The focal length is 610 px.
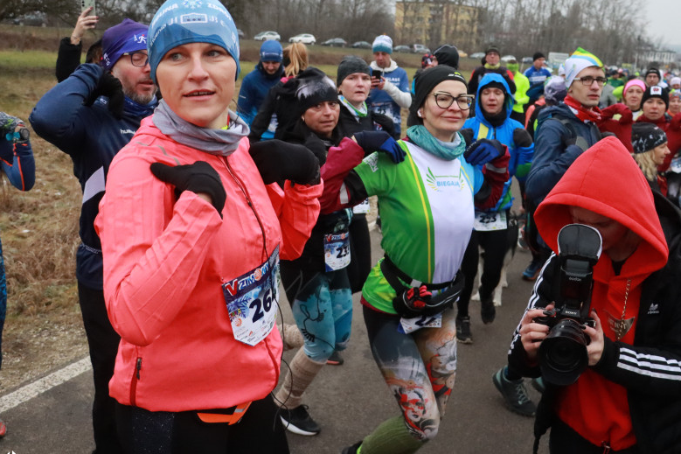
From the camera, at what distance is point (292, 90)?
415cm

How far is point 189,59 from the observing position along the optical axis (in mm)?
1744

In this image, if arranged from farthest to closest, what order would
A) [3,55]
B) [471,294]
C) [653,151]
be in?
1. [3,55]
2. [471,294]
3. [653,151]

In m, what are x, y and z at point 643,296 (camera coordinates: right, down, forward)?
(1.01, 0.23, 2.07)

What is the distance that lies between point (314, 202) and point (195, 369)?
740 mm

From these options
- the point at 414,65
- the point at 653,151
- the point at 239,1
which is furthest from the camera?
the point at 414,65

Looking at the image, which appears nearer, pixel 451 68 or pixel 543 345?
pixel 543 345

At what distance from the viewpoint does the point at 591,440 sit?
2.19 m

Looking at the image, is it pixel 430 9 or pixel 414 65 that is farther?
pixel 430 9

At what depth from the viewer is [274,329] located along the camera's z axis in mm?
2007

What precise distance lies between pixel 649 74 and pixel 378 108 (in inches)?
284

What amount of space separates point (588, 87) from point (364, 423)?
2.81 m

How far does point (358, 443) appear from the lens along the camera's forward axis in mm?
3338

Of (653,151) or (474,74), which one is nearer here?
(653,151)

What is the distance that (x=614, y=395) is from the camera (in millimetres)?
2117

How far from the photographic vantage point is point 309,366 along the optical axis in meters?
3.66

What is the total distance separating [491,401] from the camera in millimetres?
4322

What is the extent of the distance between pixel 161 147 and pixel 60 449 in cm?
250

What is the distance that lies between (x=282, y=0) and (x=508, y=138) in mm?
58413

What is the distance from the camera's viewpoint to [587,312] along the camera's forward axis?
184 cm

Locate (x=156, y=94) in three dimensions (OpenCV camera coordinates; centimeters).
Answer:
(-88, -63, 288)

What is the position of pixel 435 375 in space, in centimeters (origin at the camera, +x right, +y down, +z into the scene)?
(47, 74, 305)

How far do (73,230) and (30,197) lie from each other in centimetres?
184
